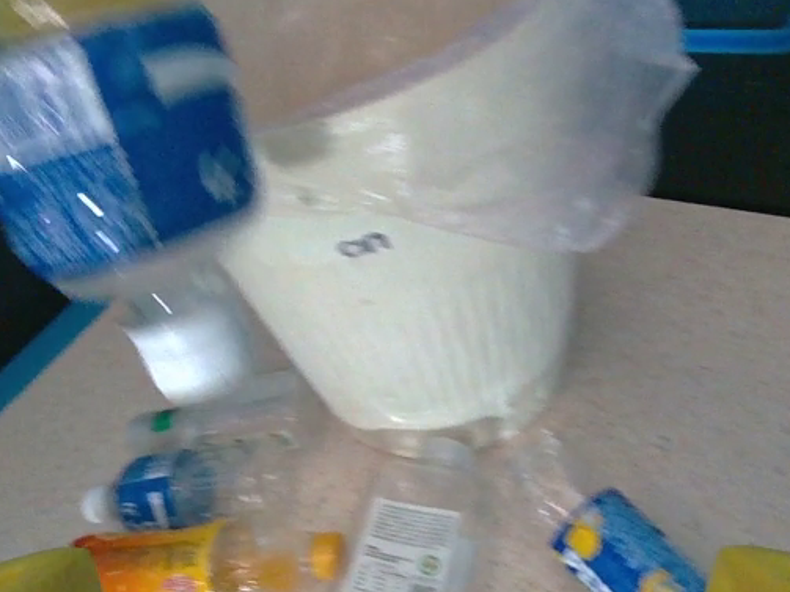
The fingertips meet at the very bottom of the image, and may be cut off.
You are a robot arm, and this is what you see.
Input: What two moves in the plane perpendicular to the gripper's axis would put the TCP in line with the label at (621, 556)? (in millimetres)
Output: right: 124 / down: 180
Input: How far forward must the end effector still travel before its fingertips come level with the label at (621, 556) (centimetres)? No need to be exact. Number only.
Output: 19
